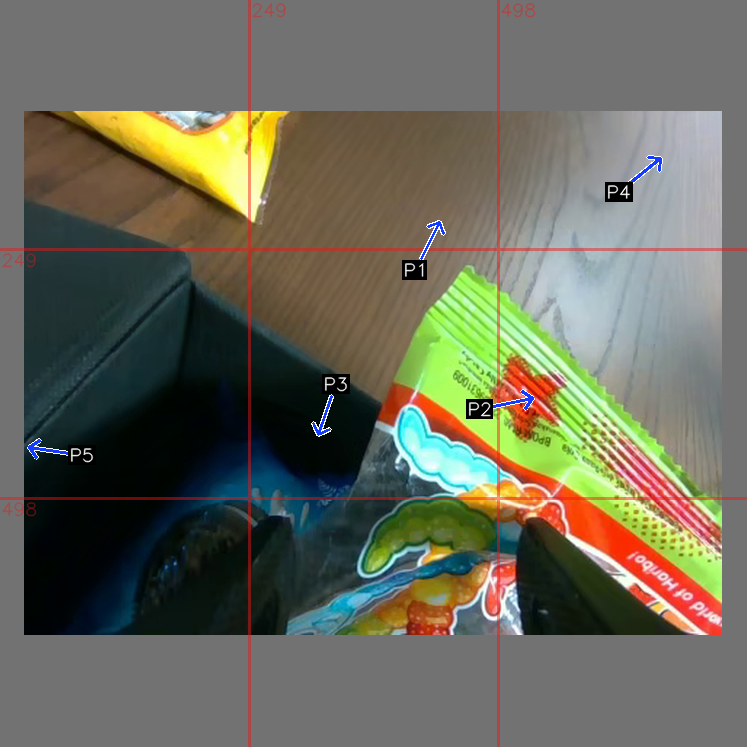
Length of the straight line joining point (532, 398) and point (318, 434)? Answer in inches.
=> 2.4
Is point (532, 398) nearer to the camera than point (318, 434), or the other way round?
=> point (532, 398)
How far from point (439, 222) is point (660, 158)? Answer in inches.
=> 13.2
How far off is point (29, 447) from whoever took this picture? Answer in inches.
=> 3.5
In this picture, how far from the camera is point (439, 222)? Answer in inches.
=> 10.9
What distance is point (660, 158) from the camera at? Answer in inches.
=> 18.0
